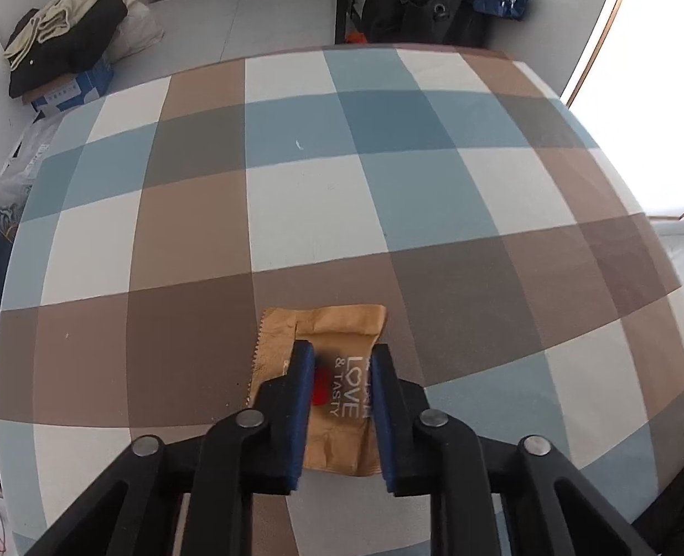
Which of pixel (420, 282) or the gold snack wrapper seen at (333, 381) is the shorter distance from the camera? The gold snack wrapper seen at (333, 381)
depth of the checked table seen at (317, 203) 16.5 centimeters
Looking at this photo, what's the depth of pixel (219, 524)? 4.5 centimeters
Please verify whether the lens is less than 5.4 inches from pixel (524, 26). No
